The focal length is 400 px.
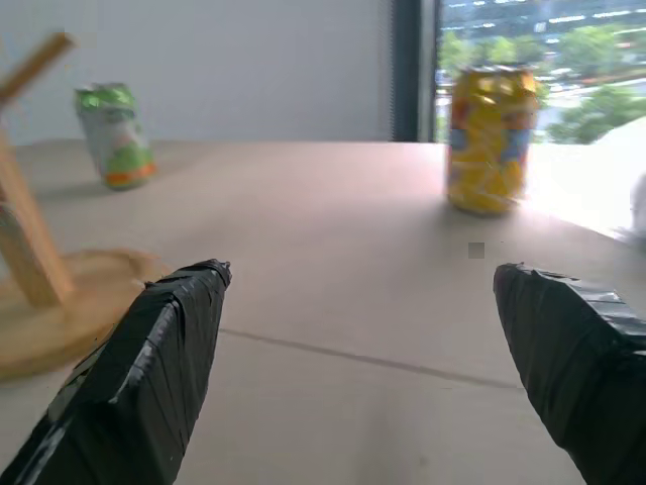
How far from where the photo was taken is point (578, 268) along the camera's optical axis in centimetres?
25.0

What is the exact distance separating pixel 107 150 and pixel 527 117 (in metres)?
0.42

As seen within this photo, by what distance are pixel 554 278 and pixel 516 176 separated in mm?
264

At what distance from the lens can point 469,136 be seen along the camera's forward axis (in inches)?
12.30

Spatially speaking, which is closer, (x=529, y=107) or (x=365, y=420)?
(x=365, y=420)

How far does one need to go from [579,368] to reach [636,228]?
280mm

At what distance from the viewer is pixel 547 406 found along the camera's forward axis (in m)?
0.08

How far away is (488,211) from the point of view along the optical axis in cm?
33.3

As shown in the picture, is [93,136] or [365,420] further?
[93,136]

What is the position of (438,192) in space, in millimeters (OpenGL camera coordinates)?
(116, 49, -382)

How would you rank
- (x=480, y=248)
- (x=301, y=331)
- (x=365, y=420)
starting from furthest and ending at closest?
(x=480, y=248) → (x=301, y=331) → (x=365, y=420)

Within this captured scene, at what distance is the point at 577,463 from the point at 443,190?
0.34 meters

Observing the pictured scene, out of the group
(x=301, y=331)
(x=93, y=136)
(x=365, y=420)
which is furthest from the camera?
(x=93, y=136)

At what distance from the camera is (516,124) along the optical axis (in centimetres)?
29.5

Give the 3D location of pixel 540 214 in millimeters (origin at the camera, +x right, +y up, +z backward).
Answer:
(181, 23, -321)

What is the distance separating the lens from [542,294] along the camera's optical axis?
0.262 ft

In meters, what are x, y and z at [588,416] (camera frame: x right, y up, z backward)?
(0.046, -0.029, -0.066)

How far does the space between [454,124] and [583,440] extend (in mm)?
290

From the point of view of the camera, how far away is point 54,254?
9.57 inches

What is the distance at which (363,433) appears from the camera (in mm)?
164

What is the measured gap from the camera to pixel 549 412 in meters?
0.08

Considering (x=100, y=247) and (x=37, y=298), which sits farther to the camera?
(x=100, y=247)

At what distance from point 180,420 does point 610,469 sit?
0.07 m
